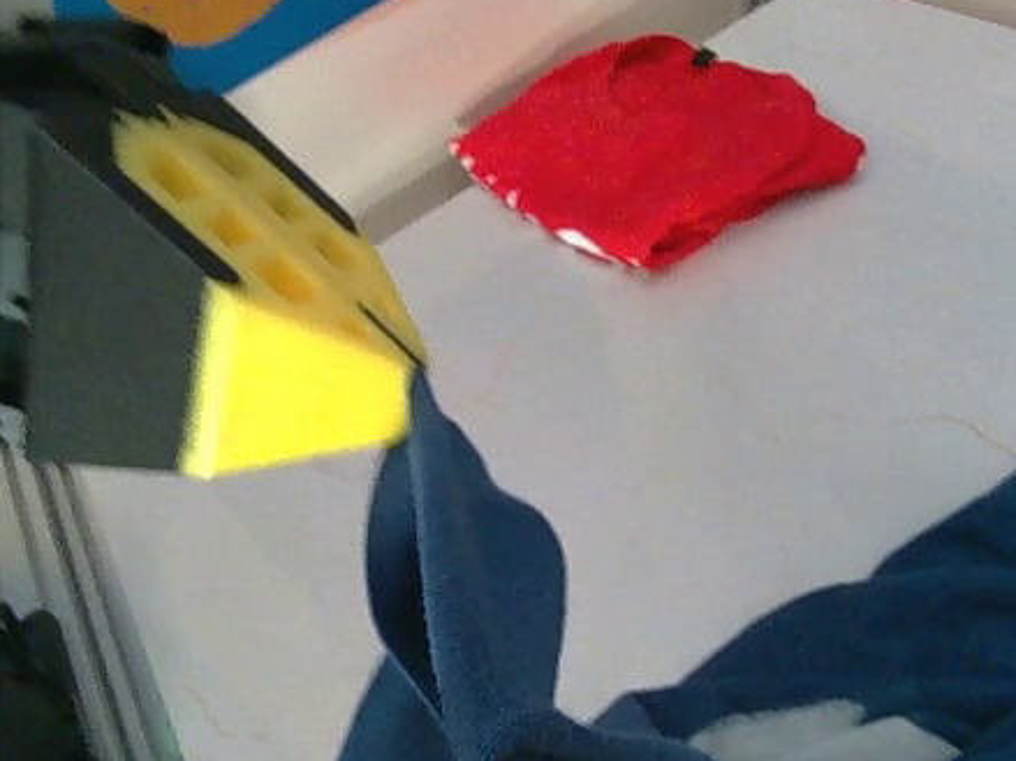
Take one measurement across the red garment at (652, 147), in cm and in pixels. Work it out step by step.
Actual size ≈ 20.1 cm
Endpoints: (518, 212), (794, 80)
Size in pixels = √((794 − 518)² + (212 − 80)²) = 306 px
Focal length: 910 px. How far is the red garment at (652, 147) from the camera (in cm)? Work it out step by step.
Distance = focal length × actual size / size in pixels = 910 × 20.1 / 306 = 59.8 cm
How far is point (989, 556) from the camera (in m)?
0.380
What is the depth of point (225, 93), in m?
0.630
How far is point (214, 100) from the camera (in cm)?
17.3
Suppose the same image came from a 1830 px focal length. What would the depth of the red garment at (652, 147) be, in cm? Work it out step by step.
Distance = focal length × actual size / size in pixels = 1830 × 20.1 / 306 = 120.2 cm
